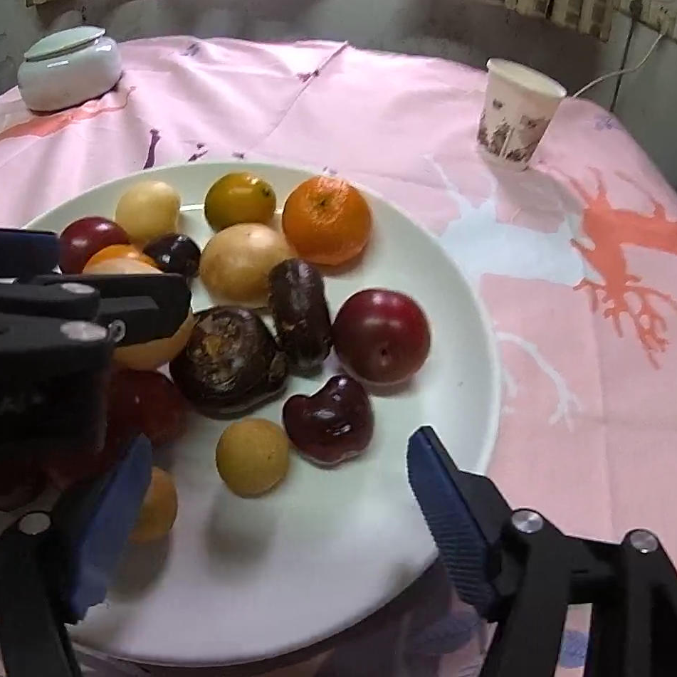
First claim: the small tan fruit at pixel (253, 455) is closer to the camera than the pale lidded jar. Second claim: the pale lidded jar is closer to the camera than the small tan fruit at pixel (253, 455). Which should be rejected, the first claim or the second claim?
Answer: The second claim.
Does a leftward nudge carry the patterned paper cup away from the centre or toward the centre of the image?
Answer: Toward the centre.
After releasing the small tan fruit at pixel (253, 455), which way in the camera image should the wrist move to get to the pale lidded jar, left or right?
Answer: Left.
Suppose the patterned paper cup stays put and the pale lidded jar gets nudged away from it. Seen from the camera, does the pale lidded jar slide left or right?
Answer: Left.
